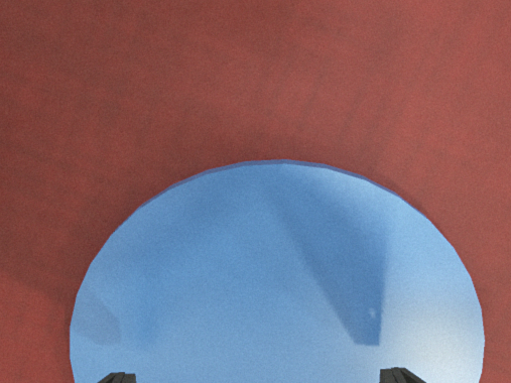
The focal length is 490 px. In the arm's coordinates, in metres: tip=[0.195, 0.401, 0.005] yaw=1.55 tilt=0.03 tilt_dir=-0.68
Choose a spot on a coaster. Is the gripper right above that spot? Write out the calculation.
Coaster: pixel (275, 305)
Spot straight below the gripper: (258, 358)
Error right in the picture ≈ 0.004 m
Error up in the picture ≈ 0.013 m
Picture right, in the arm's axes = (cos(yaw), sin(yaw)) = (cos(1.55), sin(1.55)) = (0.021, 1.000)
Picture up, in the arm's axes = (-sin(yaw), cos(yaw)) = (-1.000, 0.021)
Move = error right · picture right + error up · picture up = 0.004 · (0.021, 1.000) + 0.013 · (-1.000, 0.021) = (-0.013, 0.004) m
New position = tip + move = (0.195, 0.401) + (-0.013, 0.004) = (0.182, 0.405) m
Distance to move = √((-0.013)² + 0.004²) = 0.014 m
Lined up (within 0.02 m)? 0.014 < 0.02, so yes
